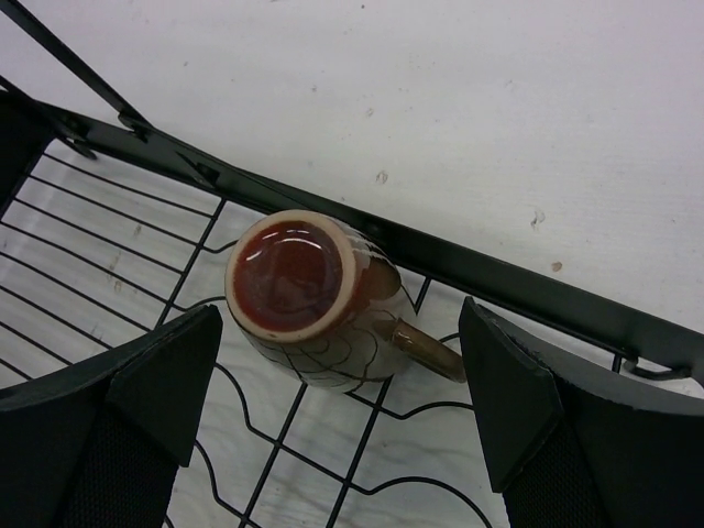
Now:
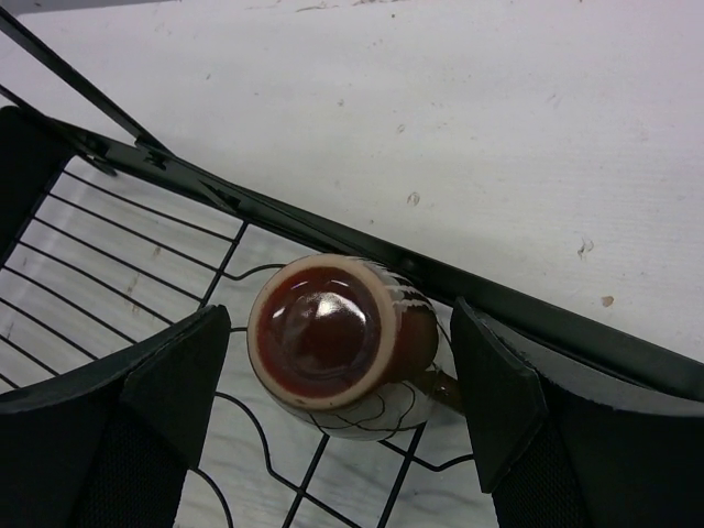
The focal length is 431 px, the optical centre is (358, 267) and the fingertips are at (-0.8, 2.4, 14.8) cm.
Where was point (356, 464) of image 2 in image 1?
[330, 422]
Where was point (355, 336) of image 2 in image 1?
[320, 277]
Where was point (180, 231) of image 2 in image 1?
[161, 210]
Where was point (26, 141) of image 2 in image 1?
[7, 122]
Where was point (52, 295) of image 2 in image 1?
[36, 273]
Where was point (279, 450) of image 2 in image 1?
[258, 412]
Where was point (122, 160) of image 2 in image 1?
[103, 141]
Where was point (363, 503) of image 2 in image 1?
[335, 455]
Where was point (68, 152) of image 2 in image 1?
[48, 135]
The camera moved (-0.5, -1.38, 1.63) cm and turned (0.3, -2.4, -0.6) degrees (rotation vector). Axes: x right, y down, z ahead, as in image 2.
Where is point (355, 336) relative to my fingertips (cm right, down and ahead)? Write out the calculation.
In image 1: (320, 277)
Lens distortion: small
Without the rotation = (320, 277) rotated by (-0.3, 2.4, 0.6) degrees = (338, 279)
Parallax in y = 279 - 336 = -57 px
Pixels from centre = 279 - 267 = 12 px
Depth = (focal length · move down - pixels from centre · move ahead) / parallax = (431 · (-1.38) - 12 · 1.63) / (-57) = (-594.78 - 19.56) / (-57) = -614.34 / (-57) = 10.8 cm
Right of the camera = (x - centre x) · depth / focal length = (355 - 358) · 10.8 / 431 = -0.1 cm
Down from the camera = (y - centre y) · depth / focal length = (336 - 267) · 10.8 / 431 = 1.7 cm
Offset = (right, down, depth) - fingertips = (-0.1, 1.7, 10.8) - (-0.8, 2.4, 14.8) = (0.7, -0.7, -4.0) cm
Is that point where the fingertips would close? no
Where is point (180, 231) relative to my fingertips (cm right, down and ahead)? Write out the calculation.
In image 1: (161, 210)
Lens distortion: small
Without the rotation = (161, 210) rotated by (-0.3, 2.4, 0.6) degrees = (183, 211)
Parallax in y = 211 - 231 = -20 px
Pixels from centre = 211 - 267 = -56 px
Depth = (focal length · move down - pixels from centre · move ahead) / parallax = (431 · (-1.38) - (-56) · 1.63) / (-20) = (-594.78 - (-91.28)) / (-20) = -503.5 / (-20) = 25.2 cm
Right of the camera = (x - centre x) · depth / focal length = (180 - 358) · 25.2 / 431 = -10.4 cm
Down from the camera = (y - centre y) · depth / focal length = (231 - 267) · 25.2 / 431 = -2.1 cm
Offset = (right, down, depth) - fingertips = (-10.4, -2.1, 25.2) - (-0.8, 2.4, 14.8) = (-9.6, -4.5, 10.4) cm
Is that point where the fingertips would close? no
